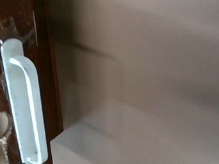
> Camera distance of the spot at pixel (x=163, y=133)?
About 16.6 inches from the camera.
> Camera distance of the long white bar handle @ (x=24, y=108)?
About 13.7 inches from the camera.
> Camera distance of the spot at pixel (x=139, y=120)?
About 17.4 inches from the camera.
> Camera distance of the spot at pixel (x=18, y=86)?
About 13.0 inches from the camera.
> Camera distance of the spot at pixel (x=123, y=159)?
About 20.1 inches from the camera.
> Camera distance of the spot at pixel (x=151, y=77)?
About 15.3 inches from the camera.
